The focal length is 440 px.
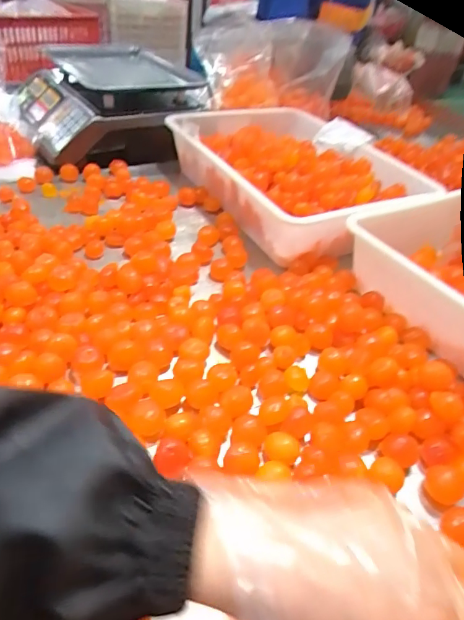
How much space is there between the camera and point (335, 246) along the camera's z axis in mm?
633

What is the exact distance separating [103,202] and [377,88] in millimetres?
725

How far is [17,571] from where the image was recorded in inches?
5.93

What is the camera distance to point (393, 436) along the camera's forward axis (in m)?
0.407

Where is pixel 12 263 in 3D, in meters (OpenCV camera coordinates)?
(-0.275, -0.058, 0.544)

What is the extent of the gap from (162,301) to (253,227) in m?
0.214

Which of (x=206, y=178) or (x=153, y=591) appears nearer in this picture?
(x=153, y=591)

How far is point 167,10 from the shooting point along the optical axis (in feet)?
6.415

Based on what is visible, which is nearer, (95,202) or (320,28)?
(95,202)

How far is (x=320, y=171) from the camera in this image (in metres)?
0.651

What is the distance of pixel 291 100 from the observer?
910 millimetres

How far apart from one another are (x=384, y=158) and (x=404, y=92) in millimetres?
406

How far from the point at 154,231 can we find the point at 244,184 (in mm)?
146

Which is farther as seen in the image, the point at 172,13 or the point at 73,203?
the point at 172,13

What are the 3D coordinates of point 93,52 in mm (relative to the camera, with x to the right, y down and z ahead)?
(-308, -572, 964)

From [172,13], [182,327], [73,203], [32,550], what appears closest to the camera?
[32,550]

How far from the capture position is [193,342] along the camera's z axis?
0.458 meters

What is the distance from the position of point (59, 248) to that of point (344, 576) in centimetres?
52.1

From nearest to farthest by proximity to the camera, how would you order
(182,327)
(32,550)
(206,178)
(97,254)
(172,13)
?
1. (32,550)
2. (182,327)
3. (97,254)
4. (206,178)
5. (172,13)

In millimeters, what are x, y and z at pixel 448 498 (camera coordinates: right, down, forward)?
(184, 160, 374)

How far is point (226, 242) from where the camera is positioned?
2.099 feet

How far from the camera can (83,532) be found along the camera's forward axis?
0.158 meters
